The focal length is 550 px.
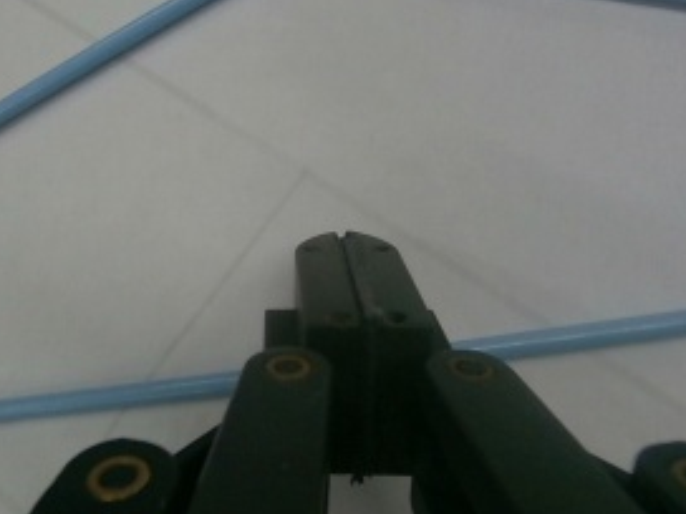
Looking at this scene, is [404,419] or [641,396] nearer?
[404,419]

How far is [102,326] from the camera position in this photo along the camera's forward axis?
114 mm

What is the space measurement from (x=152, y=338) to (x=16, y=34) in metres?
0.089

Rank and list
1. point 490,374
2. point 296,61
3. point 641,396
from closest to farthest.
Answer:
point 490,374
point 641,396
point 296,61

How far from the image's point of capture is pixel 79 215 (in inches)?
4.75

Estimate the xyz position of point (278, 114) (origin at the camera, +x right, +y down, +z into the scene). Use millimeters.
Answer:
(-15, -33, 125)

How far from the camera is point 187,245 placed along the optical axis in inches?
4.64

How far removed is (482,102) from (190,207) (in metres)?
0.069

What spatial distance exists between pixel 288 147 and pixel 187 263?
0.034 meters

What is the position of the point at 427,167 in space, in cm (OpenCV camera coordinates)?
(1.8, -1.9, 12.0)

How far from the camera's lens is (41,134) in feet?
0.414

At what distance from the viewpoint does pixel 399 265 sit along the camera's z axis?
0.295 feet

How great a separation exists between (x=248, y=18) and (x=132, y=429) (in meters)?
0.098

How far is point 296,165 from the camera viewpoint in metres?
0.121

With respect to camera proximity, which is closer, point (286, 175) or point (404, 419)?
point (404, 419)

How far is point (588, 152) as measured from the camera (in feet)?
0.391

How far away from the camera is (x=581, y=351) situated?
0.359 feet
